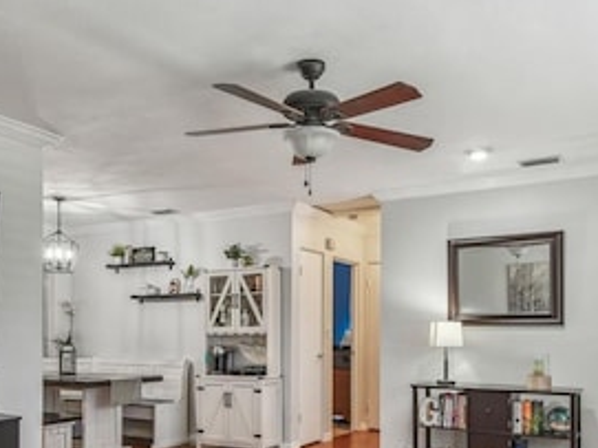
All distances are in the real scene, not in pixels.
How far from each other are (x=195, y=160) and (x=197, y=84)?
4.93 ft

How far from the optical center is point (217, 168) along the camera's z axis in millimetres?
5201

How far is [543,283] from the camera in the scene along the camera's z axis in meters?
5.23

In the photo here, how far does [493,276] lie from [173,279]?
350cm

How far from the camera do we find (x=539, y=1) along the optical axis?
2.75 m

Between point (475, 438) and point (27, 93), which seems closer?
point (27, 93)

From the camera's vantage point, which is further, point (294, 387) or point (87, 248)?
point (87, 248)

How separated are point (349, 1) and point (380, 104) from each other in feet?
1.42

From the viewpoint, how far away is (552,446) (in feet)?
16.4

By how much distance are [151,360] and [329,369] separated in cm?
204

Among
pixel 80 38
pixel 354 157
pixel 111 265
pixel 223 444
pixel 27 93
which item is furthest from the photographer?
pixel 111 265

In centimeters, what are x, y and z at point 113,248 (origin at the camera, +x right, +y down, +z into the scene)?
(-220, 31, 749)

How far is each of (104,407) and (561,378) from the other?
4.04 metres

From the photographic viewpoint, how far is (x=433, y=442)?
5.43m

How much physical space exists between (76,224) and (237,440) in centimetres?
333

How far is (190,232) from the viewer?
7.25 meters

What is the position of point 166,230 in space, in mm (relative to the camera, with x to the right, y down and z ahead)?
(-1540, 108, 7372)

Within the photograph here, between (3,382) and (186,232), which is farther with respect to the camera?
(186,232)

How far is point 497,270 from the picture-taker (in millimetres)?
5412

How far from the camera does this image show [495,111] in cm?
400

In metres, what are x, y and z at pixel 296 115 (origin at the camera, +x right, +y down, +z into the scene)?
(-0.02, -0.48, 3.07)

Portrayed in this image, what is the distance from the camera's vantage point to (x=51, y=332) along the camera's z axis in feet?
25.1

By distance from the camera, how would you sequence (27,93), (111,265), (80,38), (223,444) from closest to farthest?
(80,38)
(27,93)
(223,444)
(111,265)
